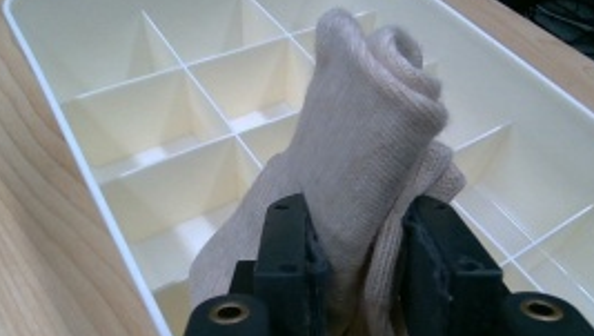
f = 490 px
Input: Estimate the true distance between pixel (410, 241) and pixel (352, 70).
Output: 3.3 cm
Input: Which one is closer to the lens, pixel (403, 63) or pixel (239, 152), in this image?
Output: pixel (403, 63)
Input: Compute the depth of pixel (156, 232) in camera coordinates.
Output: 24.0 cm
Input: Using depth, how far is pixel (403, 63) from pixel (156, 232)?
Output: 18.6 cm
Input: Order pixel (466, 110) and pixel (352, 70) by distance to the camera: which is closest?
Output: pixel (352, 70)
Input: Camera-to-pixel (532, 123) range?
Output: 23.1 cm
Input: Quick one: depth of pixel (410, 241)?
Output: 8.6 cm
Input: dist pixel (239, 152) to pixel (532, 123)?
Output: 14.1 cm
